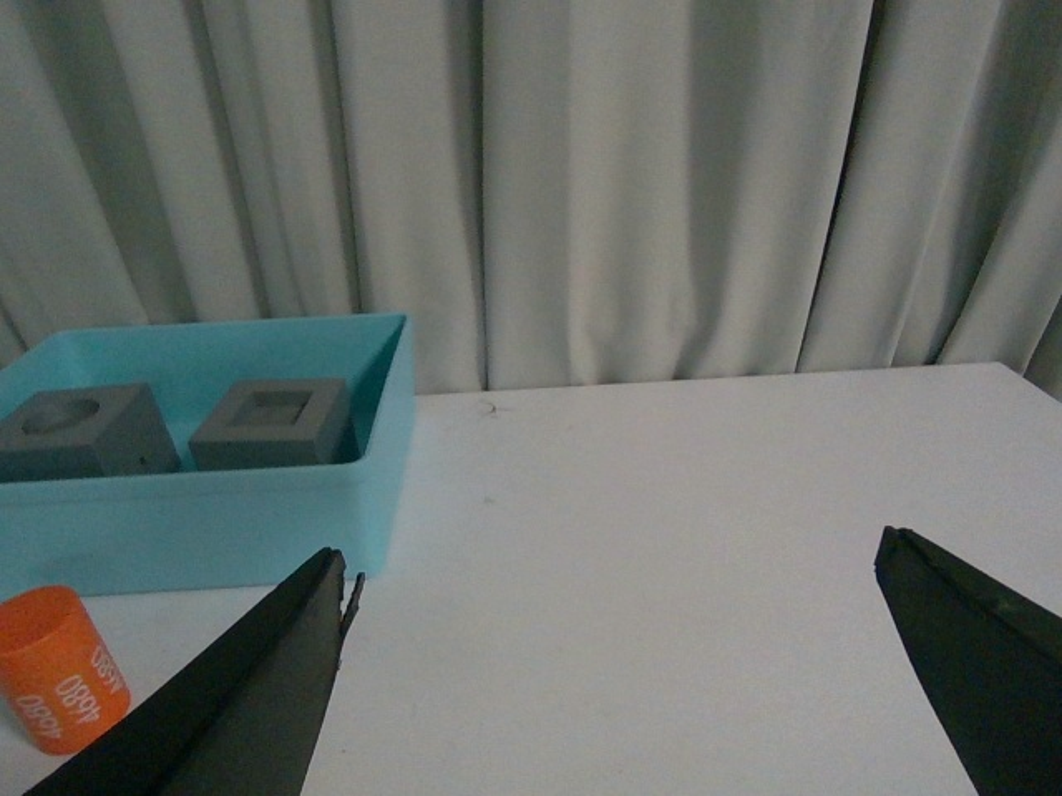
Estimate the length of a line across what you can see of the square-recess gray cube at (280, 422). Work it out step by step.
True size ≈ 10.9 cm
Opposite edges: (200, 426), (349, 420)
Size in the image = √((349 − 200)² + (426 − 420)²) = 149 px
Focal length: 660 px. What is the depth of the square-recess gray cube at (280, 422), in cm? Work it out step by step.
Distance = focal length × true size ÷ size in the image = 660 × 10.9 ÷ 149 = 48.3 cm
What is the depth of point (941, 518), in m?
0.50
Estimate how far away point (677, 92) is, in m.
0.54
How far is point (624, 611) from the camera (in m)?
0.43
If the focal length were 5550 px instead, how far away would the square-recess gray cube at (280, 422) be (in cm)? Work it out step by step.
Distance = focal length × true size ÷ size in the image = 5550 × 10.9 ÷ 149 = 406.0 cm
